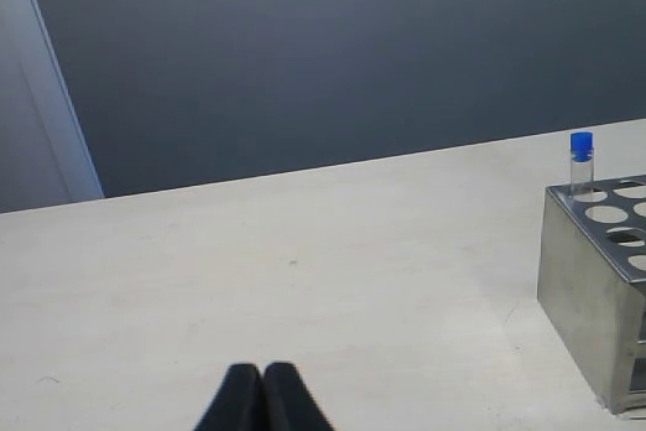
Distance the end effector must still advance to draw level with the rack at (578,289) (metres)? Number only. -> 0.235
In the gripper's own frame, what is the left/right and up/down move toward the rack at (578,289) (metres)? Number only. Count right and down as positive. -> (0.192, 0.080)
